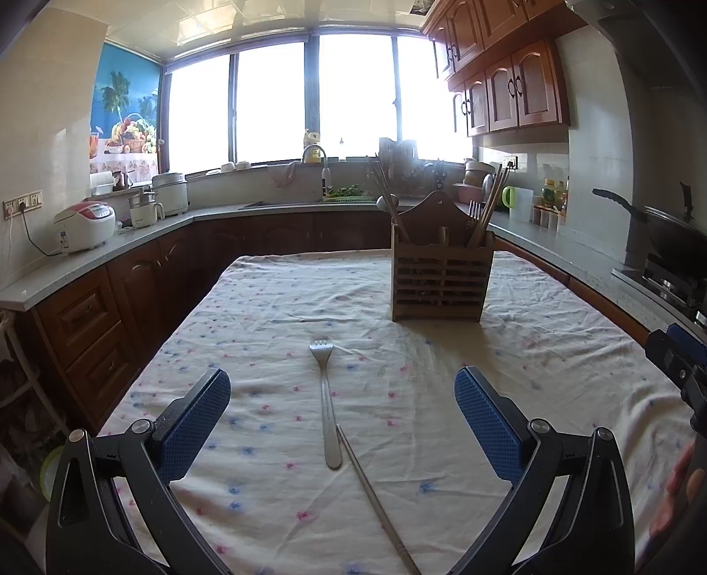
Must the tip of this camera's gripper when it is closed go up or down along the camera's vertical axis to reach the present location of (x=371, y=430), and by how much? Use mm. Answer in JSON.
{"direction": "down", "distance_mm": 87}

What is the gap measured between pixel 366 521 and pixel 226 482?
109 millimetres

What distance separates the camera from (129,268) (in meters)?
0.86

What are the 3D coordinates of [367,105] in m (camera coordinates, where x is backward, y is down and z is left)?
(-1.735, -1.416, -0.209)

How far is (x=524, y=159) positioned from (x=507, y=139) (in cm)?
16.4

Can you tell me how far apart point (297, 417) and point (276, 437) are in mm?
29

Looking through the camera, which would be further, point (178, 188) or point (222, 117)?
point (222, 117)

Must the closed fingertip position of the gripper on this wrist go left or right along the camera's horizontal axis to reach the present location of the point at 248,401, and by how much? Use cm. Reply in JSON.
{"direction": "left", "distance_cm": 9.2}

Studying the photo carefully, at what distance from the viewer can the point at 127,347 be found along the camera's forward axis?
0.83 metres

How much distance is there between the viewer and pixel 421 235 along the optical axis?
393 mm

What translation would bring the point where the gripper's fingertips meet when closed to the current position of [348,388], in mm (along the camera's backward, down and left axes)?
(-137, 65, -9)

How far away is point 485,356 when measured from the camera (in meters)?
0.30

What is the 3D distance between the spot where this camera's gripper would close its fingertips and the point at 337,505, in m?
0.12

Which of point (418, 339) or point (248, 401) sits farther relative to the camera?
point (418, 339)

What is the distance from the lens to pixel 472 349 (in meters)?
0.31

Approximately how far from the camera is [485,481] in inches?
5.96

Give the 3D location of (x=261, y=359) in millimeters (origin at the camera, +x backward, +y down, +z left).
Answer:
(-309, 82, 93)

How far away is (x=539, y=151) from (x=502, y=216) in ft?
1.71

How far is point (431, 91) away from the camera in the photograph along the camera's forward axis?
1659mm

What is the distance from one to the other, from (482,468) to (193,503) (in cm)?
22.7

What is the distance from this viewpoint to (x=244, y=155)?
190.1cm

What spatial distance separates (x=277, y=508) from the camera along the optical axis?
0.473 feet

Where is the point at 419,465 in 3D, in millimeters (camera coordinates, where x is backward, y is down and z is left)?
(-178, 138, -63)

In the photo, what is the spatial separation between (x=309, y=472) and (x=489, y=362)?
0.782 feet

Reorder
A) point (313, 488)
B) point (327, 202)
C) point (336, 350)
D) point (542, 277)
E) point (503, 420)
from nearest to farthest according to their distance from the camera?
point (503, 420) < point (313, 488) < point (336, 350) < point (542, 277) < point (327, 202)

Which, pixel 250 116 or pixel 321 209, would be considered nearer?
pixel 321 209

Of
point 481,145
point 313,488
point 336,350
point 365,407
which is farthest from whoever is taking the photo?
point 481,145
